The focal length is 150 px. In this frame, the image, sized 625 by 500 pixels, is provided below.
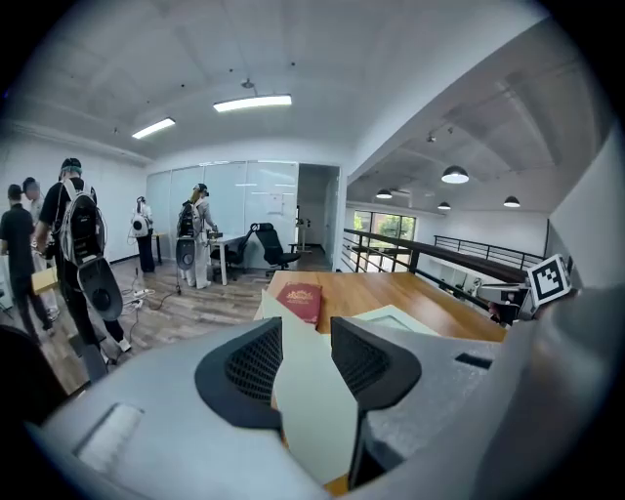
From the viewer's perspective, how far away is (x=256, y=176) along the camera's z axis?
2801mm

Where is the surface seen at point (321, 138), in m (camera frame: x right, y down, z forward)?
(0.263, -2.304, 2.691)

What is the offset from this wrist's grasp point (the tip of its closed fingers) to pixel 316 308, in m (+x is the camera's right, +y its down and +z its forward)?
(0.018, 0.161, 0.380)

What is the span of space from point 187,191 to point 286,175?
2335 mm

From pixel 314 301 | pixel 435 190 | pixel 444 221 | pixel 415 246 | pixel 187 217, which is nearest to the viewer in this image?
pixel 314 301

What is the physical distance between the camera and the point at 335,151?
275.7cm

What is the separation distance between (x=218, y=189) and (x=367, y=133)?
10.106 ft

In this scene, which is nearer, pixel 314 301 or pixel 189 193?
pixel 314 301

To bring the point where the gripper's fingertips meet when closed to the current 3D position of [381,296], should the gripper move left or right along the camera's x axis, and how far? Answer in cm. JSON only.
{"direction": "right", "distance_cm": 35.0}

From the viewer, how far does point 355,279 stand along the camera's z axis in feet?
2.871

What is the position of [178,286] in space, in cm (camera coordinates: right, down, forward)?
(-203.6, 62.0, 179.7)

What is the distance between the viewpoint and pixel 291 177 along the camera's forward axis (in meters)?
2.855

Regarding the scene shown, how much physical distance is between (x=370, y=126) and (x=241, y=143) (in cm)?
257.7

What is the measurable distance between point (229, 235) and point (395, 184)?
5.822 metres

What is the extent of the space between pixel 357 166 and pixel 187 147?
391.3cm

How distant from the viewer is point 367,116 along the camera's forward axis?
1.853 m

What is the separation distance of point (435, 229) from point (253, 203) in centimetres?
800.4

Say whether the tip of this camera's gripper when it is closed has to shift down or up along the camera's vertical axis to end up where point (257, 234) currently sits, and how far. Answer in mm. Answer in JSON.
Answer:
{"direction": "up", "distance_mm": 274}

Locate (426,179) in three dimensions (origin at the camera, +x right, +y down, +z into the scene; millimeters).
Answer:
(4342, -2521, 4333)

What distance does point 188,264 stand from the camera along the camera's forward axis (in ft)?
5.785

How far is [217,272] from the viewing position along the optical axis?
2.553m

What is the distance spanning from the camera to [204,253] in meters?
1.951

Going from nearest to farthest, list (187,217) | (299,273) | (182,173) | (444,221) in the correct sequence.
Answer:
1. (299,273)
2. (187,217)
3. (182,173)
4. (444,221)

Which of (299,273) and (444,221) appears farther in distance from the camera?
(444,221)

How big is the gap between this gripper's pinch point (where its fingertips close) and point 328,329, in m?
0.407

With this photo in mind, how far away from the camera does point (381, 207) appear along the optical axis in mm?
5561

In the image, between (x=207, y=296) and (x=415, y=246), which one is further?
(x=207, y=296)
